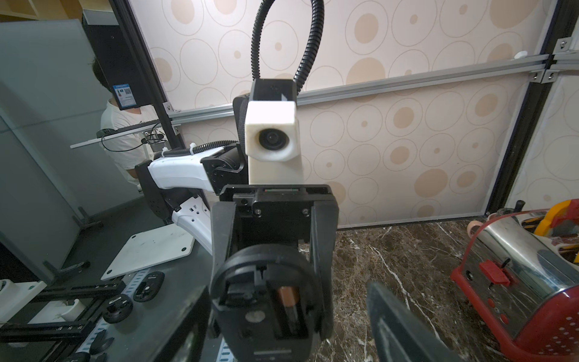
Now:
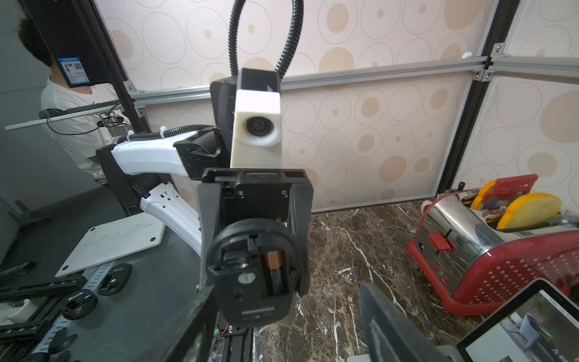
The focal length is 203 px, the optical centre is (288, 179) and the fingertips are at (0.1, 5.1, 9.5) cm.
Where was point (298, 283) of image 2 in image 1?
[319, 323]
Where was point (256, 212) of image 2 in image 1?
[275, 232]
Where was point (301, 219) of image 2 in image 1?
[322, 243]
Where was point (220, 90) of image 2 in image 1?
[241, 105]
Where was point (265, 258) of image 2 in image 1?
[277, 293]
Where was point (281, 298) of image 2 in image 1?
[298, 341]
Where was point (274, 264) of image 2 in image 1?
[288, 301]
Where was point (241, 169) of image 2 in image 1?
[259, 185]
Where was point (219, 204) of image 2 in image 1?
[233, 224]
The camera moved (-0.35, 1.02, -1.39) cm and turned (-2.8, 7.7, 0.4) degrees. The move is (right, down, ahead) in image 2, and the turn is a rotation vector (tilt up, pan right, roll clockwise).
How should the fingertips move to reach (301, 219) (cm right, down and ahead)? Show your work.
Match in image 1: (322, 243)
Lens distortion: small, but non-square pixels can throw off triangulation
Estimated depth ~ 16.3 cm
Right of the camera ~ 1.0 cm
Down from the camera ~ 3.0 cm
Offset = (right, down, depth) - fingertips = (1.0, 3.0, 16.3) - (0.1, 5.1, 9.5) = (0.9, -2.1, 6.8) cm
Between the fingers? no
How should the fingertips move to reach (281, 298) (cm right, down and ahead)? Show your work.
Match in image 1: (298, 341)
Lens distortion: small
With the camera's turn undone = (298, 341) rotated by (2.8, -7.7, -0.4) degrees = (272, 326)
Parallax in y = 326 - 298 = 28 px
Pixels from centre = 326 - 179 = 147 px
Depth = (focal length * move down - pixels from centre * move ahead) / parallax = (203 * 1.02 - 147 * (-1.39)) / 28 = (207.06 - (-204.33)) / 28 = 411.39 / 28 = 14.7 cm
Right of the camera ~ -0.5 cm
Down from the camera ~ 8.0 cm
Offset = (right, down, depth) - fingertips = (-0.5, 8.0, 14.7) - (0.1, 5.1, 9.5) = (-0.6, 2.9, 5.2) cm
Between the fingers? no
